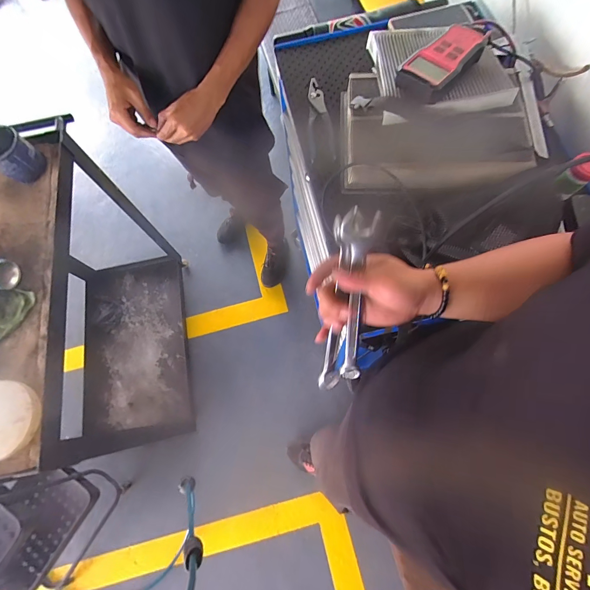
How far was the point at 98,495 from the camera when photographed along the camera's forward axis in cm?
121.3

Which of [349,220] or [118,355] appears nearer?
[349,220]

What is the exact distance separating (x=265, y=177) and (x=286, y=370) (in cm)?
83.7

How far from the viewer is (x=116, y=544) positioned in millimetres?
1230

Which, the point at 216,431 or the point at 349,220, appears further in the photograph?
the point at 216,431

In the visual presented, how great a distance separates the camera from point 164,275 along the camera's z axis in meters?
1.54

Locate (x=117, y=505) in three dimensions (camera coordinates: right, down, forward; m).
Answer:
(-0.695, 0.826, 1.259)

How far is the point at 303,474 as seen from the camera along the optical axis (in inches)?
51.89

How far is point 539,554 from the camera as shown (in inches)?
7.31

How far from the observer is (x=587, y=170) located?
0.49 meters

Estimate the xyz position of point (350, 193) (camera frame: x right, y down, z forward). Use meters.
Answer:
(0.100, -0.184, 0.579)

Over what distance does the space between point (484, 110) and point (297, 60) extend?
0.40 metres

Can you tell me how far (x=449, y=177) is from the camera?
0.55 m

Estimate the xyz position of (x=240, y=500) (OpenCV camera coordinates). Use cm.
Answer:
(-21.7, 82.2, 128.5)

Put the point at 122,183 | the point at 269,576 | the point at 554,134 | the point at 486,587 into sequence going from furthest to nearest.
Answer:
the point at 122,183 > the point at 269,576 > the point at 554,134 > the point at 486,587

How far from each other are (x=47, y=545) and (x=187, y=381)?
28.29 inches

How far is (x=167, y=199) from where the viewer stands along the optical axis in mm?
1854

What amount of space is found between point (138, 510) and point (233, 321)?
2.739ft

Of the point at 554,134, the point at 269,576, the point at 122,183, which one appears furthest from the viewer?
the point at 122,183

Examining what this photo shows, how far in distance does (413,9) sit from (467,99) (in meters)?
0.38

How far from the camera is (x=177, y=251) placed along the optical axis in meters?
1.54

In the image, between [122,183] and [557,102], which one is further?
[122,183]

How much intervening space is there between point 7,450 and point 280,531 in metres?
1.03
